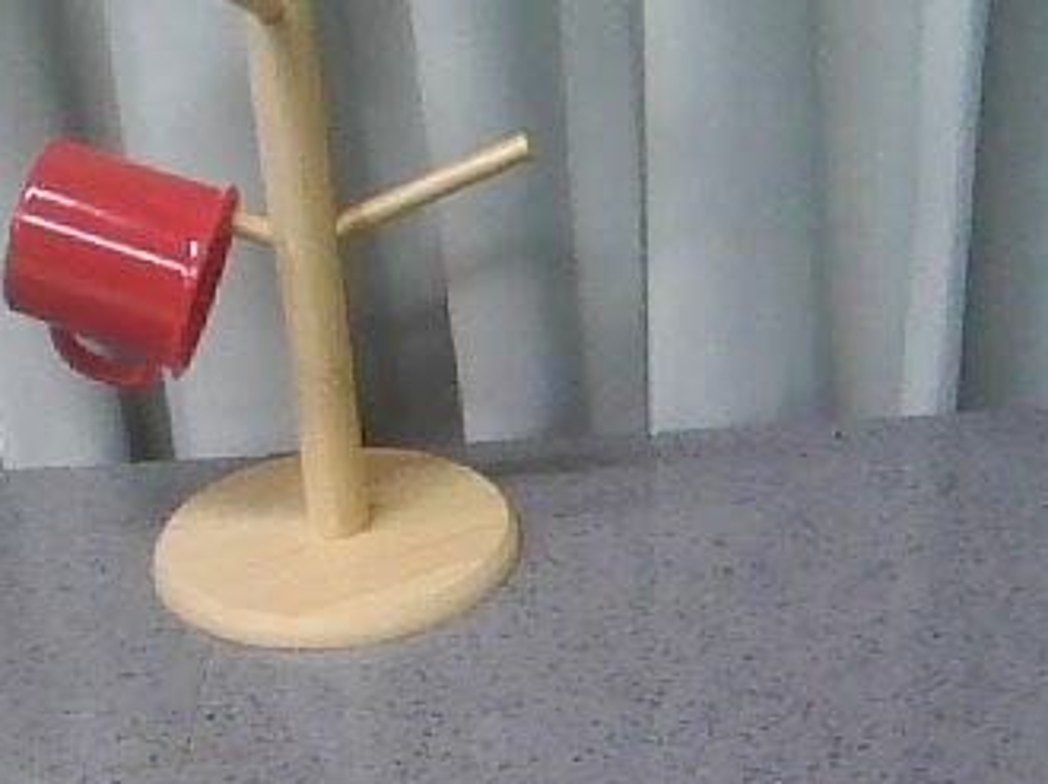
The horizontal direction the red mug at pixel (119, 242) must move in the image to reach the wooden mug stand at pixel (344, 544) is right.
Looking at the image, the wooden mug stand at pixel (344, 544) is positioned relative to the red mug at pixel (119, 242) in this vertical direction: down.
